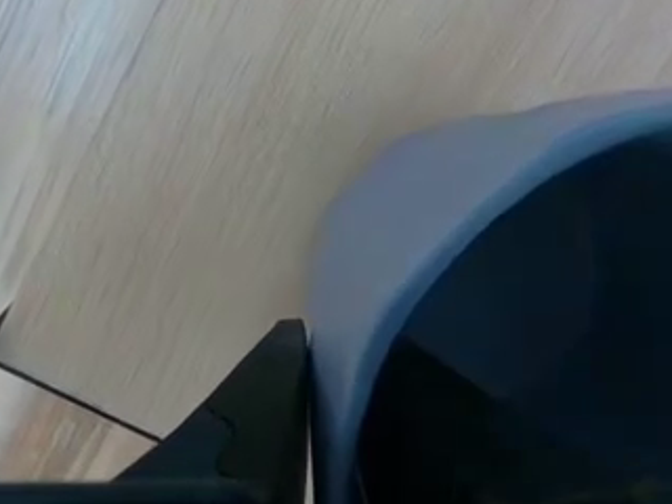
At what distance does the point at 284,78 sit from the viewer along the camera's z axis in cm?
20.6

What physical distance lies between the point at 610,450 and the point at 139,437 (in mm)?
145

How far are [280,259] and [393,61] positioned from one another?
71mm

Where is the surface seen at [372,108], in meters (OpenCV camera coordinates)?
(0.011, -0.045, 0.212)

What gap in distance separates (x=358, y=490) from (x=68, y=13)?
0.17 metres

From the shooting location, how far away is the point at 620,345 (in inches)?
6.71

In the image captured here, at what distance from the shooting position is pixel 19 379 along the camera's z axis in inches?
8.45

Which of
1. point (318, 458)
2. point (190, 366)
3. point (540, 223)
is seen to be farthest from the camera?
point (190, 366)

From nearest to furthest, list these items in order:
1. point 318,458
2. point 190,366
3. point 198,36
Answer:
point 318,458 < point 198,36 < point 190,366

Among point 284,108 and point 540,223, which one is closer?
point 540,223

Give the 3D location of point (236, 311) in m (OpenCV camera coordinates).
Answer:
(-0.033, 0.019, 0.220)

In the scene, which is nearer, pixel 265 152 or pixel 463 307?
pixel 463 307

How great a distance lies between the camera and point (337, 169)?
215 millimetres

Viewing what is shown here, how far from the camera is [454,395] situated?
79mm

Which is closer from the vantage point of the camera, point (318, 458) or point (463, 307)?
point (318, 458)

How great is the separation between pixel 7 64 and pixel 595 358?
0.18 m

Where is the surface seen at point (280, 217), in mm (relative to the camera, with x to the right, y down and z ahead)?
(-18, -11, 216)

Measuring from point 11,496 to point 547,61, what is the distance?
213 mm

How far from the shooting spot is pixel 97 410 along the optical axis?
8.74 inches

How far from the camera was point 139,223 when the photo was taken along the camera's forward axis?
0.687 feet

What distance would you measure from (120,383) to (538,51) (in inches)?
6.70

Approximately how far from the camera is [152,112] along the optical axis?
20.2 centimetres

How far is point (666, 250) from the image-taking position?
0.506 feet
